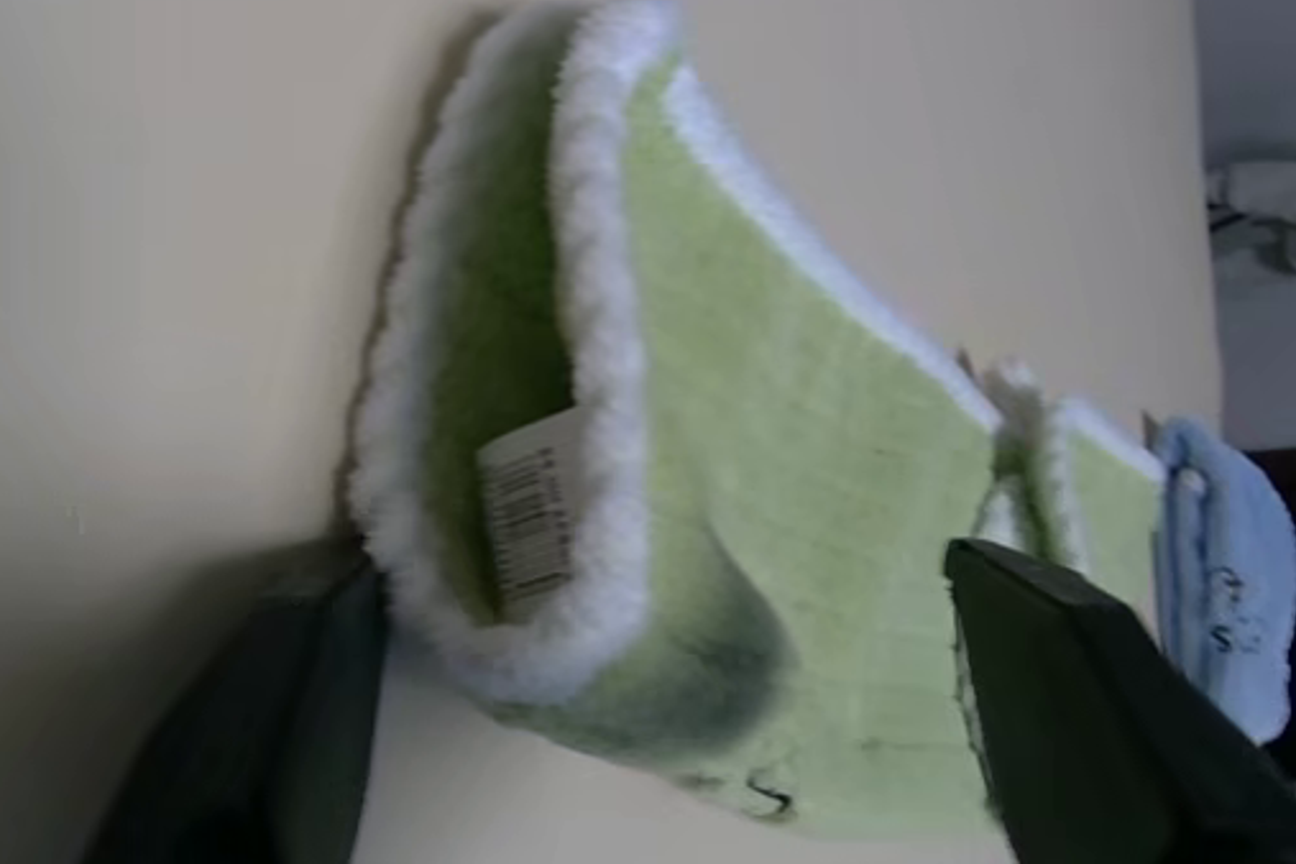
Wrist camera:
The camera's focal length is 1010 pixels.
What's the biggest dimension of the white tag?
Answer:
2.3 cm
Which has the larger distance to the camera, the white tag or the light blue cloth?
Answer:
The light blue cloth
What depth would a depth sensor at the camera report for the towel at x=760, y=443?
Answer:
18.0 cm
